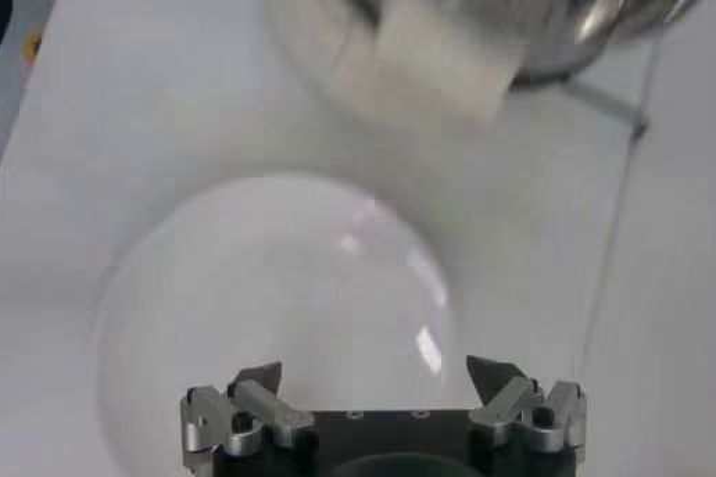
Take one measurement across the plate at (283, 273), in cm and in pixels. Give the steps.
Actual size ≈ 29.8 cm
Opposite edges: (98, 394), (428, 251)
Apparent size = √((428 - 98)² + (394 - 251)²) = 360 px
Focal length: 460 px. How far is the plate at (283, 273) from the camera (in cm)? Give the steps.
Depth = focal length · actual size / apparent size = 460 · 29.8 / 360 = 38.1 cm
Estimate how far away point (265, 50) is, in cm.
40.3
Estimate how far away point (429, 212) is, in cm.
45.5
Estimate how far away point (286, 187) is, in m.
0.384
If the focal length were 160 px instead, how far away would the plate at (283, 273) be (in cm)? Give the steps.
Depth = focal length · actual size / apparent size = 160 · 29.8 / 360 = 13.2 cm
